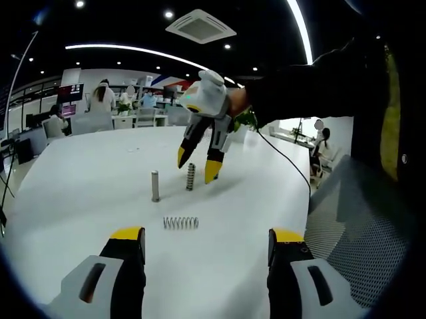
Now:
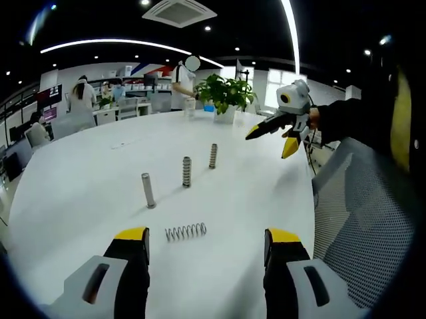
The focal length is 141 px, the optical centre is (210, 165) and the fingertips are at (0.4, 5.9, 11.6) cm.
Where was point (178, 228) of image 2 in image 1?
[175, 218]
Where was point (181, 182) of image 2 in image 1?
[185, 185]
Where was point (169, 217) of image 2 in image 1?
[170, 211]
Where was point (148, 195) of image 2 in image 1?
[154, 190]
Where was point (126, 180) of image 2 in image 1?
[135, 178]
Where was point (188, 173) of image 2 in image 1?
[192, 177]
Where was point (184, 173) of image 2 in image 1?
[188, 177]
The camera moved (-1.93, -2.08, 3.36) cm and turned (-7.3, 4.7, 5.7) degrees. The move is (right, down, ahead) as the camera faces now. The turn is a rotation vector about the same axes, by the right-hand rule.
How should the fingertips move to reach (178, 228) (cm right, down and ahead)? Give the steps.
In image 1: (175, 218)
Lens distortion: small
Corrected for the turn = (175, 218) rotated by (7.3, -4.7, -5.7) degrees = (169, 203)
Disparity in y = 203 - 228 = -25 px
Pixels from centre = 203 - 165 = 38 px
Depth = (focal length * move down - pixels from centre * move ahead) / disparity = (141 * (-2.08) - 38 * 3.36) / (-25) = (-293.28 - 127.68) / (-25) = -420.96 / (-25) = 16.8 cm
Right of the camera: about -4.1 cm
Down from the camera: about 8.2 cm
From the fingertips = (right, down, depth) - fingertips = (-4.1, 8.2, 16.8) - (0.4, 5.9, 11.6) = (-4.5, 2.3, 5.2) cm
Is that point where the fingertips would close? no
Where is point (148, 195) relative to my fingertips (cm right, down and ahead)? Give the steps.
In image 1: (154, 190)
Lens distortion: small
Corrected for the turn = (154, 190) rotated by (7.3, -4.7, -5.7) degrees = (143, 178)
Disparity in y = 178 - 195 = -17 px
Pixels from centre = 178 - 165 = 13 px
Depth = (focal length * move down - pixels from centre * move ahead) / disparity = (141 * (-2.08) - 13 * 3.36) / (-17) = (-293.28 - 43.68) / (-17) = -336.96 / (-17) = 19.8 cm
Right of the camera: about -9.5 cm
Down from the camera: about 4.6 cm
From the fingertips = (right, down, depth) - fingertips = (-9.5, 4.6, 19.8) - (0.4, 5.9, 11.6) = (-9.9, -1.3, 8.2) cm
Is that point where the fingertips would close? no
